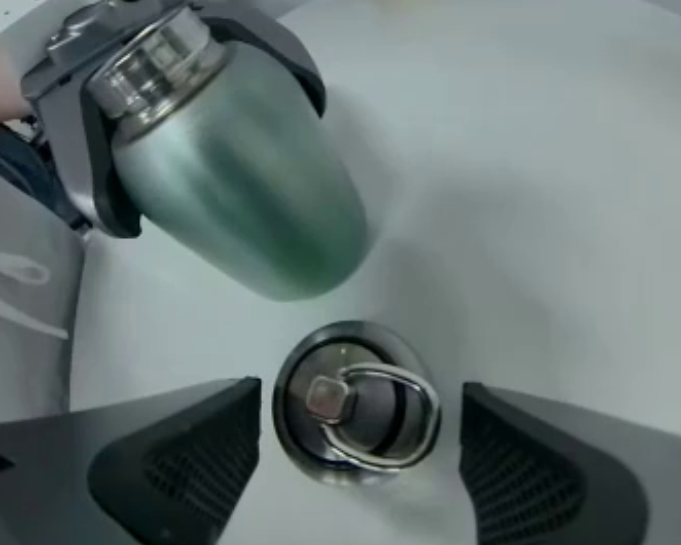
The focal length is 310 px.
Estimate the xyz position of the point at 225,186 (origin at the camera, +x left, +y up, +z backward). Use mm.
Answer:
(37, 27, -93)

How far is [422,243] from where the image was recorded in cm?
14.6

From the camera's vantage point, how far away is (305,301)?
159 millimetres

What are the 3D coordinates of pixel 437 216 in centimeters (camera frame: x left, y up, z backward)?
(-4.8, 2.7, -14.9)

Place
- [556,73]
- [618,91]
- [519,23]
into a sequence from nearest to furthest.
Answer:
1. [618,91]
2. [556,73]
3. [519,23]

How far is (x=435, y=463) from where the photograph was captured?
0.350 feet

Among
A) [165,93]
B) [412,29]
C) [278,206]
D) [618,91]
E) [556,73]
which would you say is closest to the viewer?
[165,93]

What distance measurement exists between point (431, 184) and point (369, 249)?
5.0 centimetres

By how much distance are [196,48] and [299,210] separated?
0.064 metres

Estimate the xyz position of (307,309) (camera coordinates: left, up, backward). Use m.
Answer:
(0.017, -0.019, -0.156)

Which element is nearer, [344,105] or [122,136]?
[122,136]

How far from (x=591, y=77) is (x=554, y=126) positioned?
0.062 meters

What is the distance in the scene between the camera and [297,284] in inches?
5.61

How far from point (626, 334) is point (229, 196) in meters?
0.155

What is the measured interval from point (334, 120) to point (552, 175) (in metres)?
0.156

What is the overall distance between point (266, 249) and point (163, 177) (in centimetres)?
4.5

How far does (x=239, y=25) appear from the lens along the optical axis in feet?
0.391

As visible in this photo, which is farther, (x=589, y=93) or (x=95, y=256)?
(x=95, y=256)

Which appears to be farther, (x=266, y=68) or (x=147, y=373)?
(x=147, y=373)

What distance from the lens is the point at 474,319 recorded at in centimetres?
12.2

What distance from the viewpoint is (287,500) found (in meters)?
0.121

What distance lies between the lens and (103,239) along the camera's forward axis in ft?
0.926

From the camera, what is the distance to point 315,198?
11.4cm
